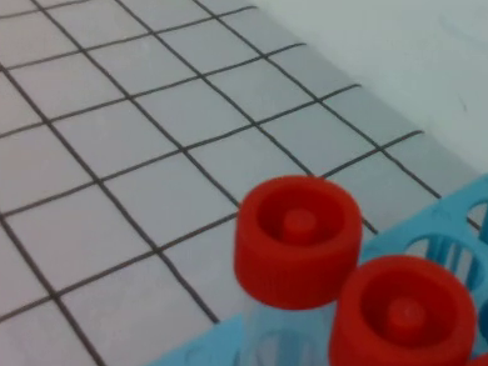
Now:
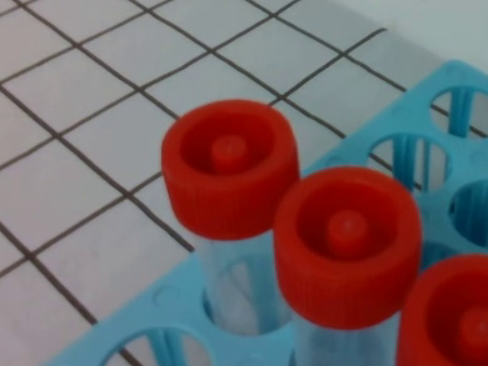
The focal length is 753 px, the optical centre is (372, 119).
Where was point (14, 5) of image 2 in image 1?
[75, 49]
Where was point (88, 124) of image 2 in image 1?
[129, 174]
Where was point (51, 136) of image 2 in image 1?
[93, 181]
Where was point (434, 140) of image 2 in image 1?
[468, 247]
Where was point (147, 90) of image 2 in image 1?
[190, 151]
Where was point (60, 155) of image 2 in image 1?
[99, 200]
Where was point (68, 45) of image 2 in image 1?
[121, 96]
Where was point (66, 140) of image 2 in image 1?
[106, 187]
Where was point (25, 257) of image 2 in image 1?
[49, 296]
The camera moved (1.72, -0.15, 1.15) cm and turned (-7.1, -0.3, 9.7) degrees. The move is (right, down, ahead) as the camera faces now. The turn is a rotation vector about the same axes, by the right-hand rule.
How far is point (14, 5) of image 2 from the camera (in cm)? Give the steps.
Same point in image 1: (75, 49)
Lens distortion: small
With the camera's turn undone = (75, 49) rotated by (7.1, 0.3, -9.7) degrees = (59, 6)
Disparity in x = 59 - 14 = 45 px
Pixels from centre = 59 - 372 = -313 px
Depth = (focal length * move right - pixels from centre * move ahead) / disparity = (753 * 1.72 - (-313) * 1.15) / 45 = (1295.16 - (-359.95)) / 45 = 1655.11 / 45 = 36.8 cm
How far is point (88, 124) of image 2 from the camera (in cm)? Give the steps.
Same point in image 1: (129, 174)
Lens distortion: small
With the camera's turn undone = (129, 174) rotated by (7.1, 0.3, -9.7) degrees = (139, 121)
Disparity in x = 139 - 88 = 51 px
Pixels from centre = 139 - 372 = -233 px
Depth = (focal length * move right - pixels from centre * move ahead) / disparity = (753 * 1.72 - (-233) * 1.15) / 51 = (1295.16 - (-267.95)) / 51 = 1563.11 / 51 = 30.6 cm
